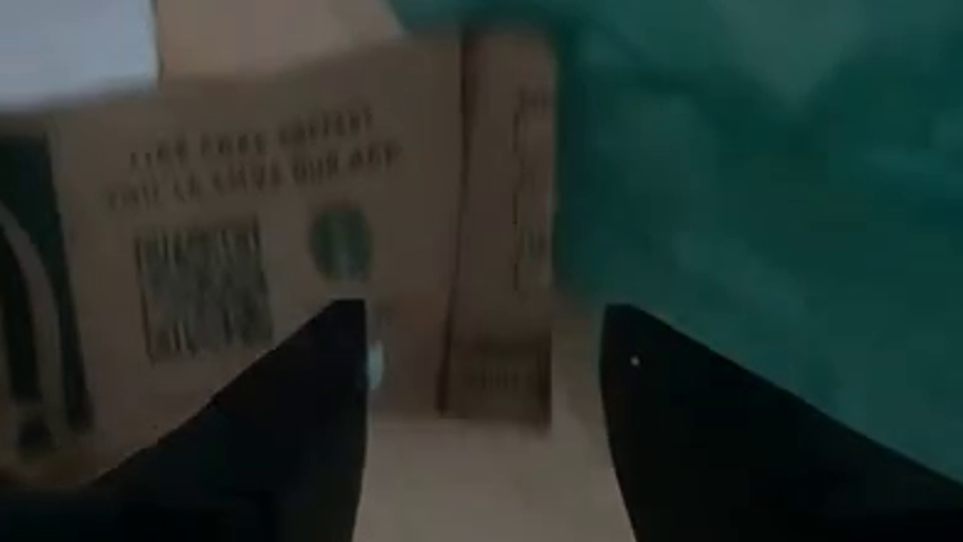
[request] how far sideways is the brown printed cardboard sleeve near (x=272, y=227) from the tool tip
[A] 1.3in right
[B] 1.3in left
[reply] B
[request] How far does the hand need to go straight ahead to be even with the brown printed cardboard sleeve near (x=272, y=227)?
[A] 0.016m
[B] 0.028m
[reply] B
